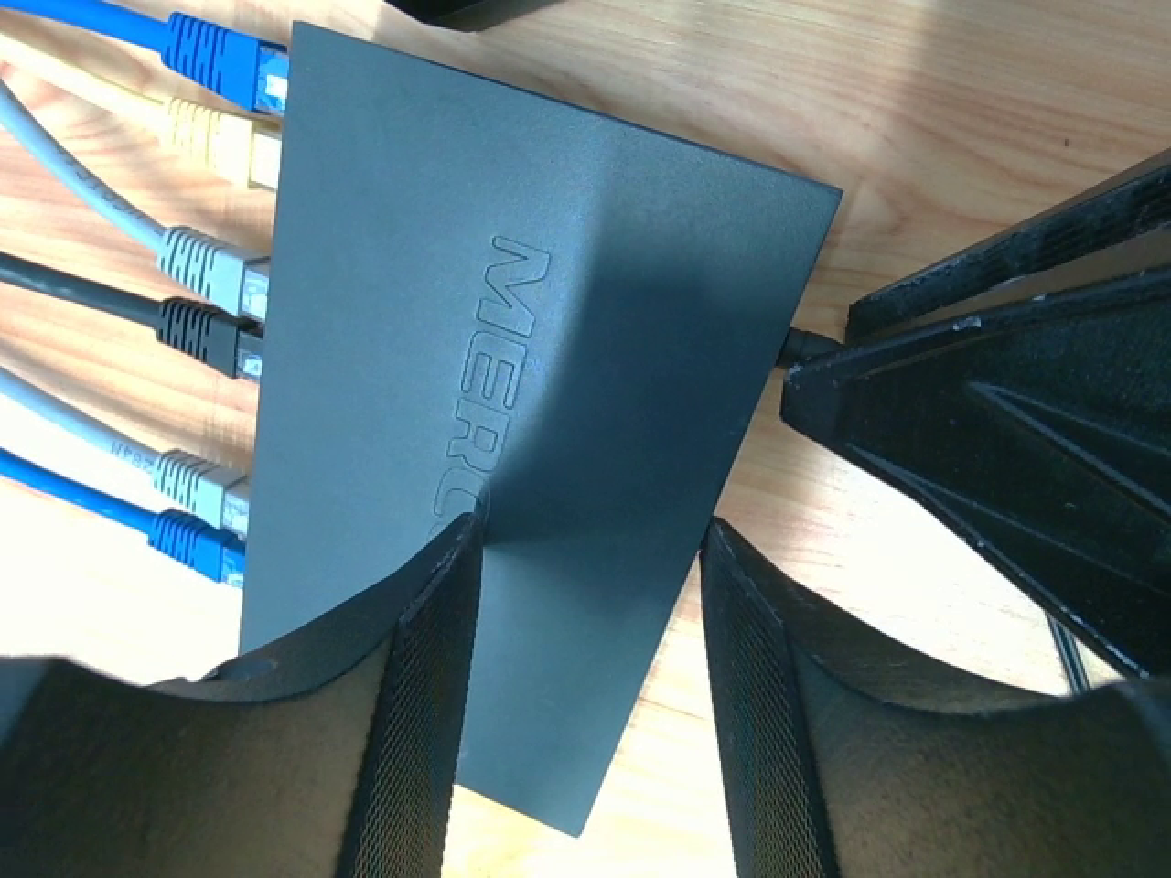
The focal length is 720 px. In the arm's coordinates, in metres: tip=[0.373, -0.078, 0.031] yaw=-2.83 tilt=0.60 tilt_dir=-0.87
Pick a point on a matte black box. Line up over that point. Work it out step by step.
Matte black box: at (535, 293)
Going straight down, the gripper lands at: (592, 542)
Error right in the image ≈ -0.010 m
Error up in the image ≈ 0.051 m
Image right, in the arm's axes = (cos(yaw), sin(yaw)) = (cos(-2.83), sin(-2.83)) = (-0.952, -0.307)
Image up, in the arm's axes = (-sin(yaw), cos(yaw)) = (0.307, -0.952)
Move = error right × image right + error up × image up = -0.010 × (-0.952, -0.307) + 0.051 × (0.307, -0.952) = (0.025, -0.045) m
New position = tip + move = (0.373, -0.078) + (0.025, -0.045) = (0.398, -0.123) m
Length of the move = √(0.025² + (-0.045)²) = 0.051 m
Lined up to begin with (within 0.02 m)? 0.051 ≥ 0.02, so no
